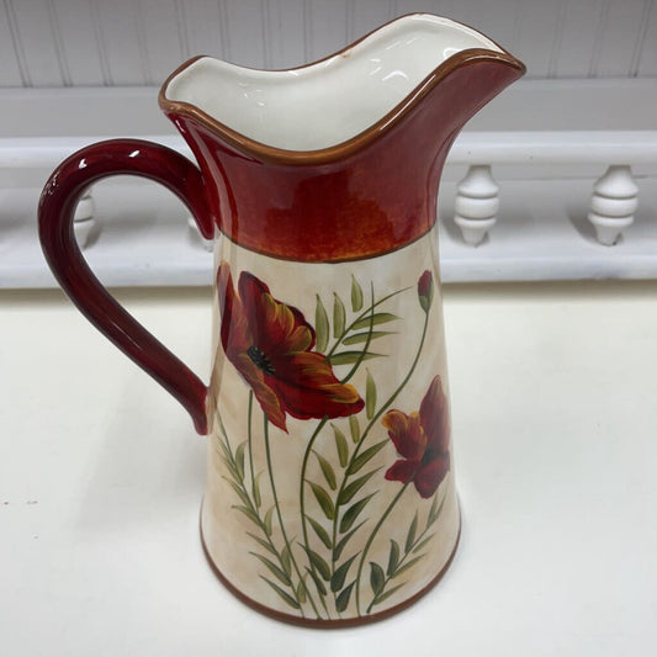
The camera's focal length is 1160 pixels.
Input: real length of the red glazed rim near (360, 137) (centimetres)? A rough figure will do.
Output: Roughly 15 centimetres at its longest.
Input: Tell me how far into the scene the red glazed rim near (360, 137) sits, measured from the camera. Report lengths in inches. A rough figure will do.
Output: The red glazed rim near (360, 137) sits about 18 inches away.
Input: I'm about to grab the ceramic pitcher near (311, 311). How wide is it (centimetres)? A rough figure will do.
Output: 16 centimetres
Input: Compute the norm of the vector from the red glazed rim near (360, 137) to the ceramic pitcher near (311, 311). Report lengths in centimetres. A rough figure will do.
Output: They're about 8 centimetres apart.
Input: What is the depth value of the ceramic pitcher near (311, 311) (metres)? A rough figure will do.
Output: Maybe 0.50 metres.
